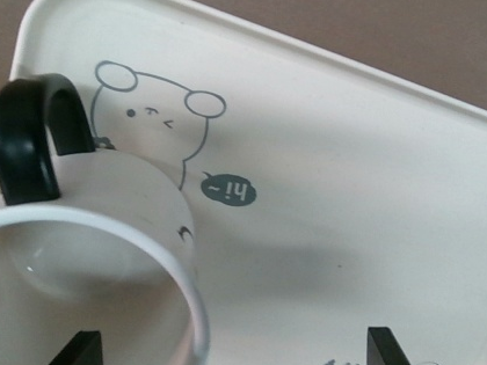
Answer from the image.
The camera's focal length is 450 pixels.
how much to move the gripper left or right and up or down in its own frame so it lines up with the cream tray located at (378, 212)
71 millimeters to the right / 32 millimeters up

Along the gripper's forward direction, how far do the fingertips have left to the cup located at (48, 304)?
47 millimeters

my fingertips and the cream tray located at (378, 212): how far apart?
114 millimeters

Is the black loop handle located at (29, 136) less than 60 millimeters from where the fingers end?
No

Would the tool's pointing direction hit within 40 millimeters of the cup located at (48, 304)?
No

